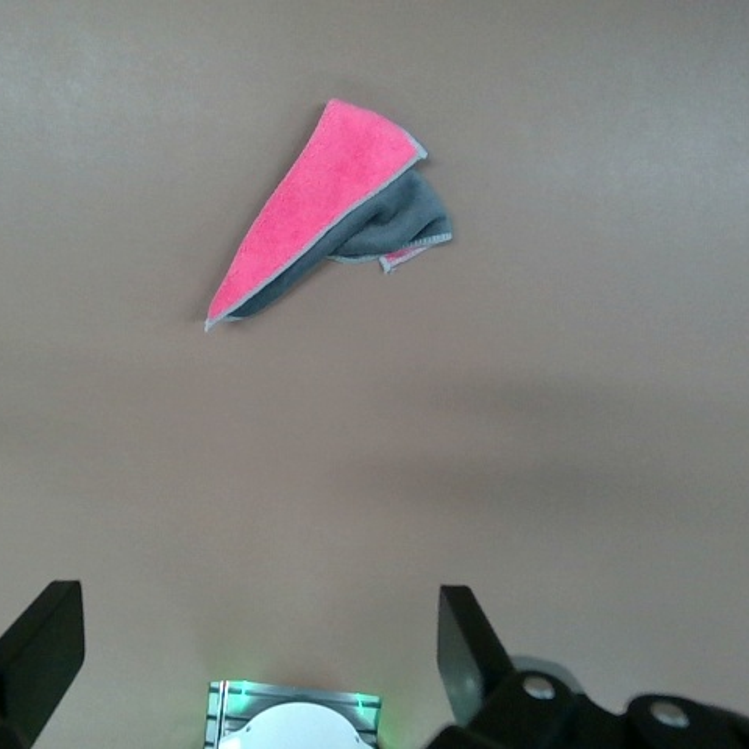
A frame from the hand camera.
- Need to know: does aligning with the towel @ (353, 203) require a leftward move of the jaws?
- No.
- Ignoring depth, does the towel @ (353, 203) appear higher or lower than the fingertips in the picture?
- Higher.
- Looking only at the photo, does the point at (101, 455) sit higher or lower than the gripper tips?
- Higher.
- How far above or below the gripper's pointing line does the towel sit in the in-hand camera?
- 6.5 inches up.
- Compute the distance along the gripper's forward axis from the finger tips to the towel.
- 14.6 inches.
